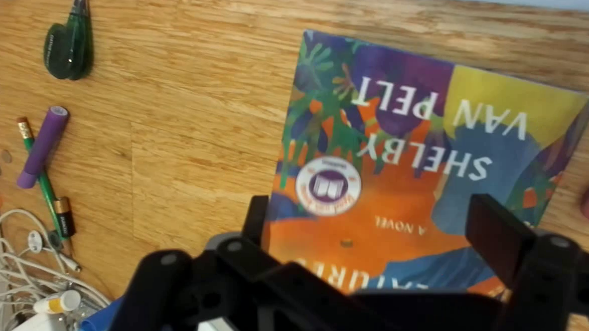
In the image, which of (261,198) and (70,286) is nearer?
(261,198)

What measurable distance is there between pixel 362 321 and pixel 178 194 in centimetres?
32.8

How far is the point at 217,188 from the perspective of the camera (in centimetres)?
35.1

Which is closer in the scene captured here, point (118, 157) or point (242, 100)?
point (242, 100)

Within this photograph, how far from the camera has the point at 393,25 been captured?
9.87 inches

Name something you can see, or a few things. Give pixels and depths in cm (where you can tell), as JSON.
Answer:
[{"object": "green tape dispenser", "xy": [71, 41], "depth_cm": 35.9}, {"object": "cover", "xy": [402, 186]}]

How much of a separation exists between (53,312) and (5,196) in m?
0.17

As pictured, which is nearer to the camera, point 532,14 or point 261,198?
point 261,198

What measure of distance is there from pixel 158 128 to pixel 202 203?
3.37 inches

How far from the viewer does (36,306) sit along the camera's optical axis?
1.573ft

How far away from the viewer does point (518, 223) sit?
0.13m

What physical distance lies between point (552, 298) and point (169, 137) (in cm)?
33.6

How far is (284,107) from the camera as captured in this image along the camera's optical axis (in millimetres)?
300

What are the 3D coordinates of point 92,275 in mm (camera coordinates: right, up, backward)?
(-257, -140, -470)

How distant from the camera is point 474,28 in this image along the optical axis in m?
0.23

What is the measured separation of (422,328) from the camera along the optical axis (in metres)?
0.08

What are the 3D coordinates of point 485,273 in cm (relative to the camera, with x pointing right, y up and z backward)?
(10.7, -6.1, -20.5)

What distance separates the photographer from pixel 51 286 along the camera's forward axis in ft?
1.60
